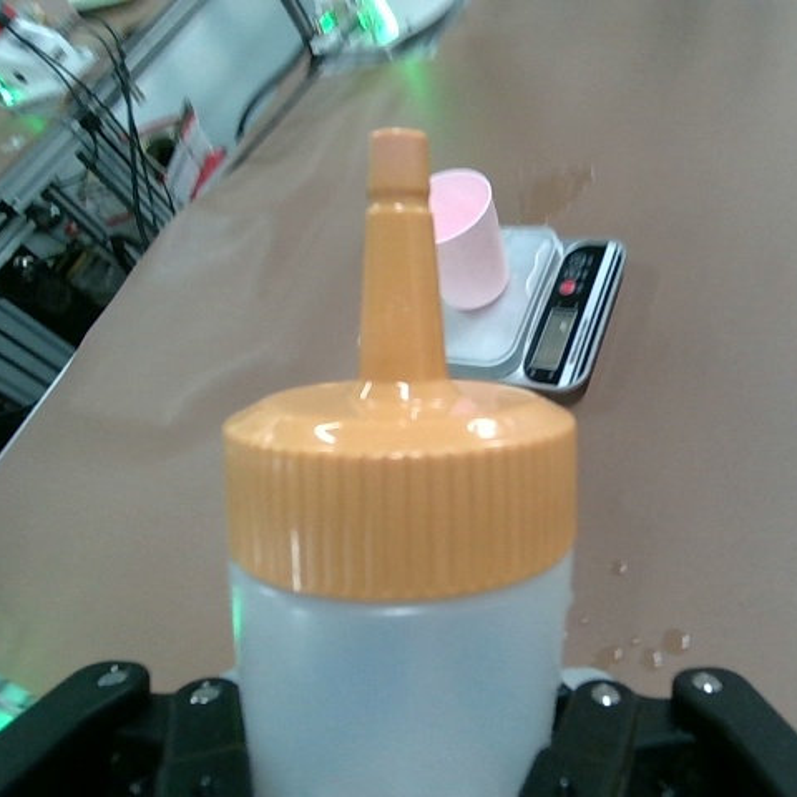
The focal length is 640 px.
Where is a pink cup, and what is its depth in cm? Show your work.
Location: (469, 238)
Edges: (459, 168), (477, 308)
Apparent size = sqrt((477 - 459)**2 + (308 - 168)**2) = 141 px
True size ~ 10.4 cm
Distance from the camera = focal length * true size / apparent size = 640 * 10.4 / 141 = 47.2 cm
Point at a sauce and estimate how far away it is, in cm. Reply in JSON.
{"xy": [402, 600], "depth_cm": 7.3}
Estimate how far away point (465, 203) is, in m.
0.455
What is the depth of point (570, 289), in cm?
50.8
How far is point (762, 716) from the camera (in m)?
0.096
